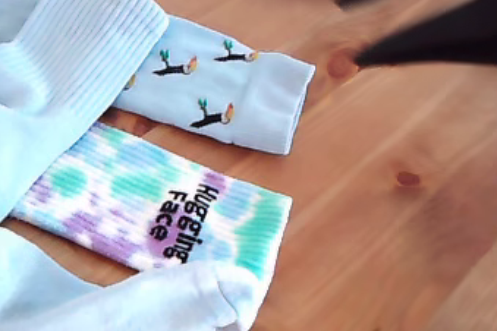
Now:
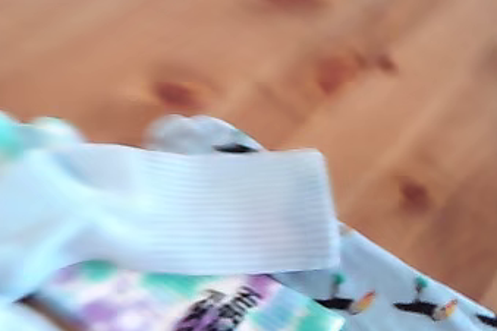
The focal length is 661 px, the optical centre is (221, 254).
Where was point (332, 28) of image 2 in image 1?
[344, 19]
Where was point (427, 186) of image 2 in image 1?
[420, 175]
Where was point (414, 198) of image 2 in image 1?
[407, 184]
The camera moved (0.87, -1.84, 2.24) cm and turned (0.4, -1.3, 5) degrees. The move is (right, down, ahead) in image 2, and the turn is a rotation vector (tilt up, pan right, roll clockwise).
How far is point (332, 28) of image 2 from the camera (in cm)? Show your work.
In image 1: (344, 19)
Lens distortion: small
Corrected for the turn = (344, 19) rotated by (-0.4, 1.3, -5) degrees = (338, 13)
Disparity in y = 13 - 28 = -15 px
Pixels from centre = 13 - 254 = -241 px
Depth = (focal length * move down - pixels from centre * move ahead) / disparity = (661 * (-1.84) - (-241) * 2.24) / (-15) = (-1216.24 - (-539.84)) / (-15) = -676.4 / (-15) = 45.1 cm
